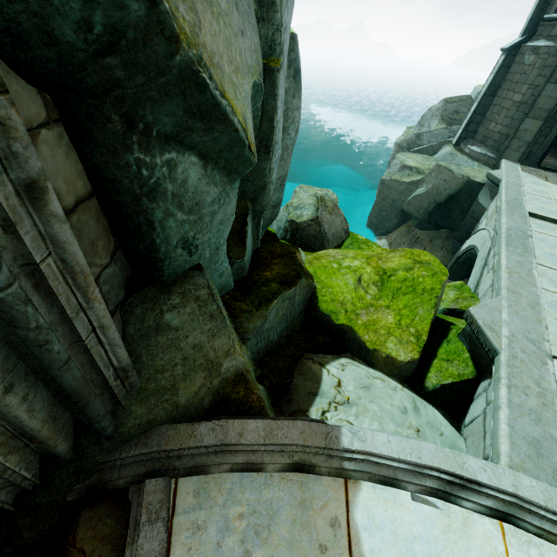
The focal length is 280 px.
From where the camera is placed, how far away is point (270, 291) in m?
4.36

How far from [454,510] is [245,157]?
388 centimetres

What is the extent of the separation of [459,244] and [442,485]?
488 inches

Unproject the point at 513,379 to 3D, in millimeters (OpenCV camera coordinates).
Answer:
(3165, 1351, 3744)

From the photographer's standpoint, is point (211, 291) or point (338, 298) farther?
point (338, 298)

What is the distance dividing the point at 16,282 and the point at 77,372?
0.84 metres

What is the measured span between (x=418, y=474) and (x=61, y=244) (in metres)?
3.67

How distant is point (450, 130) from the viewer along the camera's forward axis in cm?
1672

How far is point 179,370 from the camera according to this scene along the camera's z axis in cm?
293

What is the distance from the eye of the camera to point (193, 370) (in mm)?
3031

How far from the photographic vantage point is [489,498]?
2.74m

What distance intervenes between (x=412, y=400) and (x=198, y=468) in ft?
10.7

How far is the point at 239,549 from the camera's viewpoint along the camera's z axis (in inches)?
93.5

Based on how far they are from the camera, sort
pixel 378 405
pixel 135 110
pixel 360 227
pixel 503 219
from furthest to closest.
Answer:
pixel 360 227, pixel 503 219, pixel 378 405, pixel 135 110

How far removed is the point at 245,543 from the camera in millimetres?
2406

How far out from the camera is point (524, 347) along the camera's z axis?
418 centimetres

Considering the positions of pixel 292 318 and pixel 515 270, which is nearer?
pixel 292 318

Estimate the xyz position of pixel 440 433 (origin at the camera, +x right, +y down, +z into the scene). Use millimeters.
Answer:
(2334, 2233, 4004)

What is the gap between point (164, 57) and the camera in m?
1.43

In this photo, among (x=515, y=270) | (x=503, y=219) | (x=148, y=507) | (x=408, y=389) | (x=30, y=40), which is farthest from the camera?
(x=503, y=219)

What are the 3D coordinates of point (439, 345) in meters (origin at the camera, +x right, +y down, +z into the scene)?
(2.99, 1.25, 5.16)

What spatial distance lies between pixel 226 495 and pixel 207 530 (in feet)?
0.92

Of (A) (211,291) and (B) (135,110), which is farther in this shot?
(A) (211,291)
